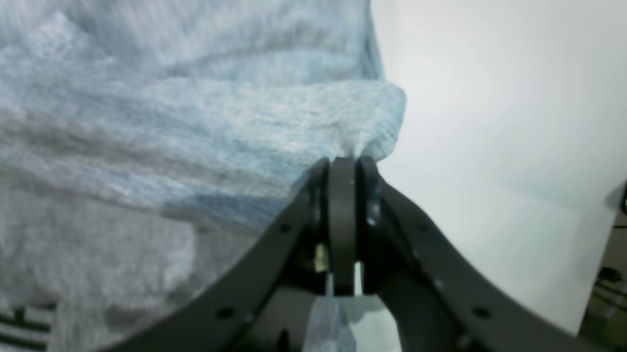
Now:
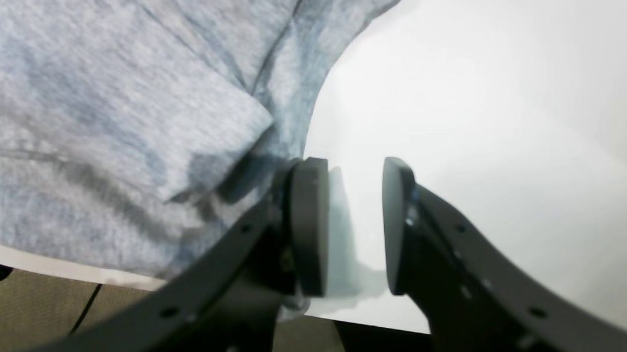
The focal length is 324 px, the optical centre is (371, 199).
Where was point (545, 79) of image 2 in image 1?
[426, 125]
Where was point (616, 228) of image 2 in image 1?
[526, 236]
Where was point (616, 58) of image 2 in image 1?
[483, 98]
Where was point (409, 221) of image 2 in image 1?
on the gripper
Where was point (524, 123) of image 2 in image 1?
[417, 163]
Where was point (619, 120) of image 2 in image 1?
[501, 147]
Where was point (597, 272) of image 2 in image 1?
[521, 277]
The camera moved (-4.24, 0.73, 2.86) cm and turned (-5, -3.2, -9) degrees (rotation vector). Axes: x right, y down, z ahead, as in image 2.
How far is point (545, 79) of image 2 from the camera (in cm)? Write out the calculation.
In image 1: (426, 125)
Lens distortion: small
Without the rotation = (426, 125) rotated by (5, 3.2, 9) degrees = (460, 105)
Disparity in x = 460 − 545 = -85 px
Pixels from centre = 460 − 371 = 89 px
Depth = (focal length × move right − pixels from centre × move ahead) ÷ disparity = (324 × (-4.24) − 89 × 2.86) ÷ (-85) = (-1373.76 − 254.54) ÷ (-85) = -1628.3 ÷ (-85) = 19.2 cm
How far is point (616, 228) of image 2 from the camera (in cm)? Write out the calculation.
In image 1: (526, 236)
Lens distortion: small
Without the rotation = (526, 236) rotated by (5, 3.2, 9) degrees = (541, 234)
Disparity in x = 541 − 616 = -75 px
Pixels from centre = 541 − 371 = 170 px
Depth = (focal length × move right − pixels from centre × move ahead) ÷ disparity = (324 × (-4.24) − 170 × 2.86) ÷ (-75) = (-1373.76 − 486.2) ÷ (-75) = -1859.96 ÷ (-75) = 24.8 cm
